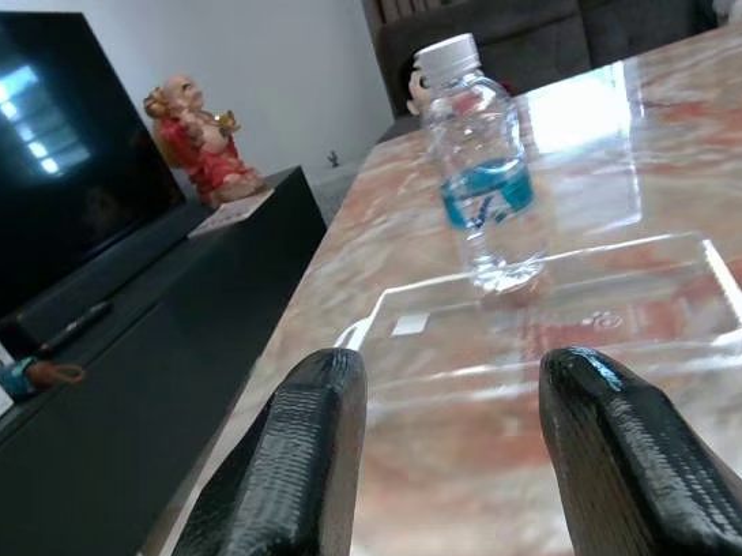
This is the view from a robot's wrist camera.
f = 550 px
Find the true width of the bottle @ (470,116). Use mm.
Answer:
~45mm
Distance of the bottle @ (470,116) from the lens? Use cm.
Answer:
~27.6cm
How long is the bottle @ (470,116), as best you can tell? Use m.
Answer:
~0.133m
